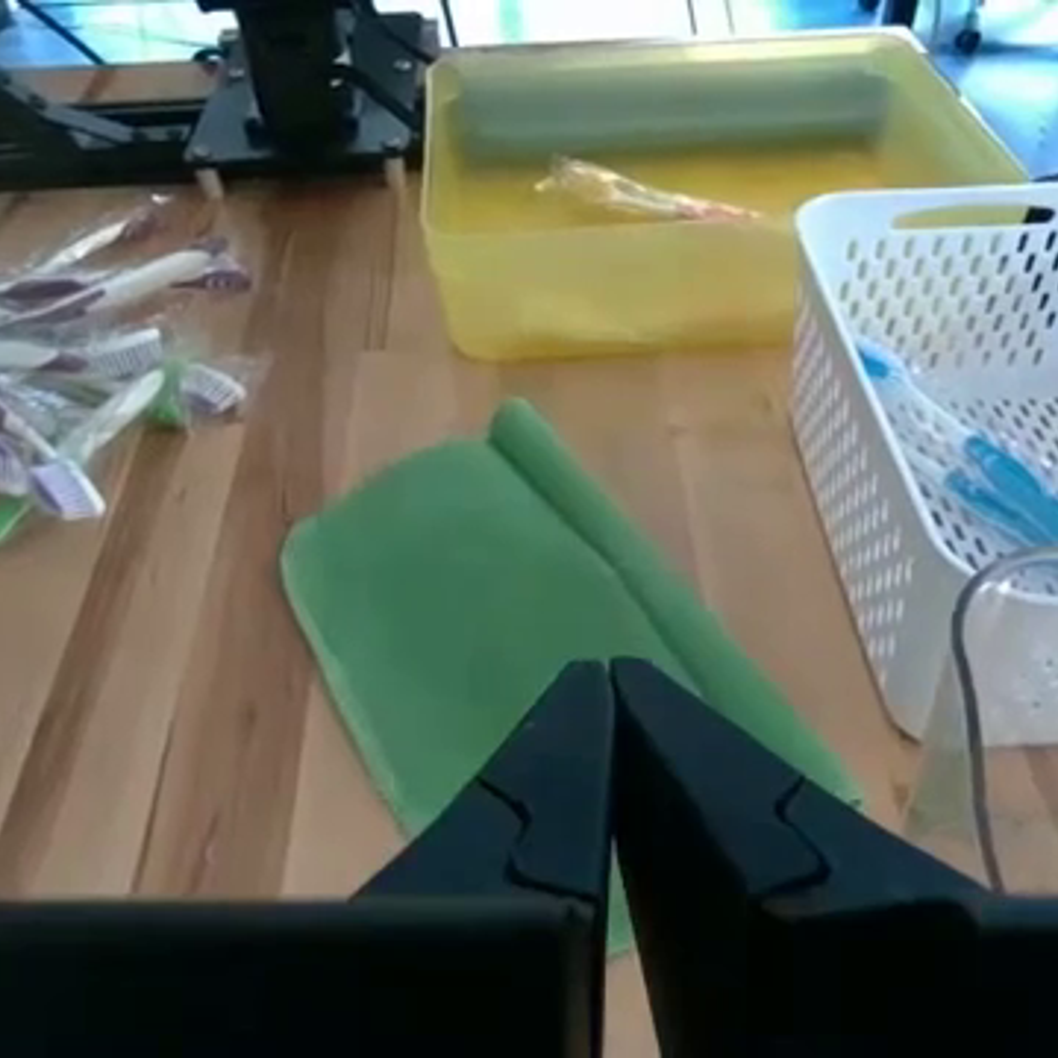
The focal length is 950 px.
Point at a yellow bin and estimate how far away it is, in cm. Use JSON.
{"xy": [750, 121], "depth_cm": 52.6}
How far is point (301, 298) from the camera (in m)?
0.464
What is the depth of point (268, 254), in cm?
49.3
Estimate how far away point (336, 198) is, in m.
0.533
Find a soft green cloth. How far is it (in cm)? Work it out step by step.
Pixel: (474, 574)
Endpoints: (401, 815), (677, 577)
Apparent size = sqrt((677 - 401)**2 + (815 - 577)**2) = 364 px
Physical size ~ 11.6 cm
Distance = focal length * physical size / apparent size = 950 * 11.6 / 364 = 30.3 cm
